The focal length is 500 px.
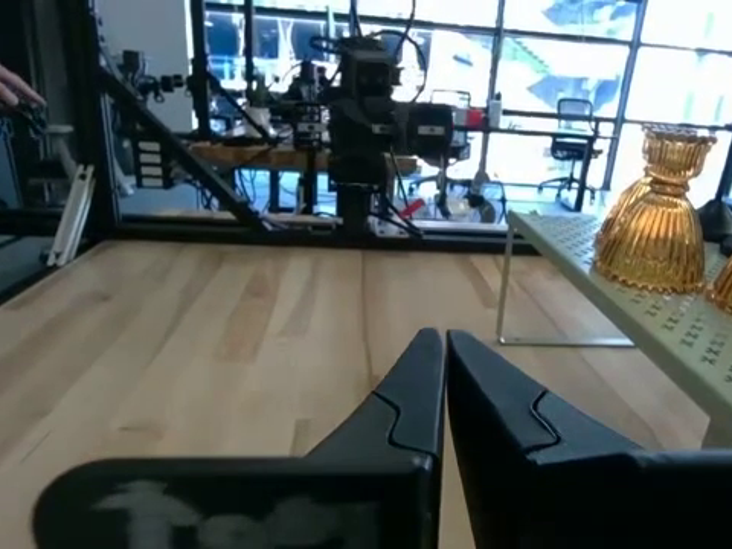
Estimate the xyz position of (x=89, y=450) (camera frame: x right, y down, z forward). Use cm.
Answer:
(-18.3, 11.7, 34.1)

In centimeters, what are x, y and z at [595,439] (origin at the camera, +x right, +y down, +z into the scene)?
(2.8, 2.0, 5.9)

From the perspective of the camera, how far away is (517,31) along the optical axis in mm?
3280

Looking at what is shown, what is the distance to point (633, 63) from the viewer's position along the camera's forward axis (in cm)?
329.3

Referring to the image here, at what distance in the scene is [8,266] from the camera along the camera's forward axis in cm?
64.2

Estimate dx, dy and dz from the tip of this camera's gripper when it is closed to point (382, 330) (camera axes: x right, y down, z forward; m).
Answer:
(-0.001, 0.039, 0.407)

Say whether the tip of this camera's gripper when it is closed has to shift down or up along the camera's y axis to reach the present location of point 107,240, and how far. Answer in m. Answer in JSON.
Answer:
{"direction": "up", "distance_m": 0.069}

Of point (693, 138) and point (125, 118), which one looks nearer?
point (693, 138)

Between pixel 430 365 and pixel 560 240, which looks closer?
pixel 430 365

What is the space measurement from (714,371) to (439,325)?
34.0cm

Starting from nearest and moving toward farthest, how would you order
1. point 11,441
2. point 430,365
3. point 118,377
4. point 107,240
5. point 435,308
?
point 430,365, point 11,441, point 118,377, point 435,308, point 107,240

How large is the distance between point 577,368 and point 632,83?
3.628m

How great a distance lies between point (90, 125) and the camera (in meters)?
0.682

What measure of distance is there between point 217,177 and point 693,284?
62.2 centimetres

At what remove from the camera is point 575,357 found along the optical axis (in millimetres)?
473

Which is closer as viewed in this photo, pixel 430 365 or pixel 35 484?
pixel 430 365

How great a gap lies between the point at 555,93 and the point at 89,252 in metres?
3.427

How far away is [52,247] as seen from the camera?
0.658 meters

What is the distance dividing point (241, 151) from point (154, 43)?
154.6 centimetres

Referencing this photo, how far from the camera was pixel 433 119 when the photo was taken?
0.567m

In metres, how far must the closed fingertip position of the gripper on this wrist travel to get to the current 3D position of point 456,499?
0.238

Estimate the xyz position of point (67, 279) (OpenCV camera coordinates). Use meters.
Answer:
(-0.349, 0.006, 0.606)

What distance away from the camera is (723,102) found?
131.26 inches

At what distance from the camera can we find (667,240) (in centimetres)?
27.9

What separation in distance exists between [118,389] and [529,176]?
3578 millimetres

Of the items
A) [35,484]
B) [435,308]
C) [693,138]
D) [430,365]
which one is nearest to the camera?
[430,365]

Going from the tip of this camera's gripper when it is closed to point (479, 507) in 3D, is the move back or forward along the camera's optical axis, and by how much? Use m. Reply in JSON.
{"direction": "back", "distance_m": 0.028}
